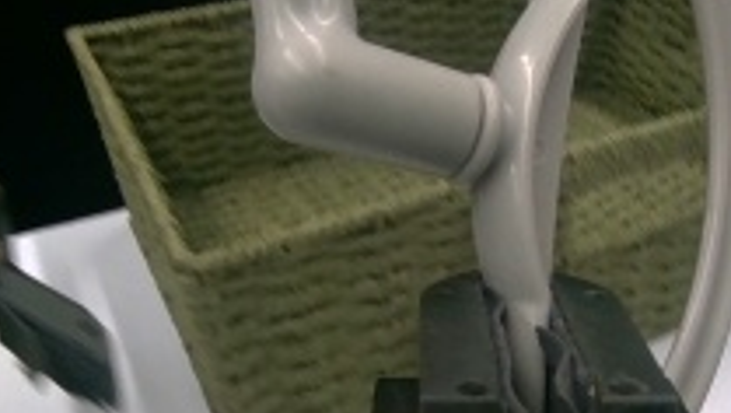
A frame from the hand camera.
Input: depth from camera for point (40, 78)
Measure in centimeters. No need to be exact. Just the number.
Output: 77
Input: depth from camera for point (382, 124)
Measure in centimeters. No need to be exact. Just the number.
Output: 9
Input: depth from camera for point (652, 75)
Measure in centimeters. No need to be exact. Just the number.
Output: 55
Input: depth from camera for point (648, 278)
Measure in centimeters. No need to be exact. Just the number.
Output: 34
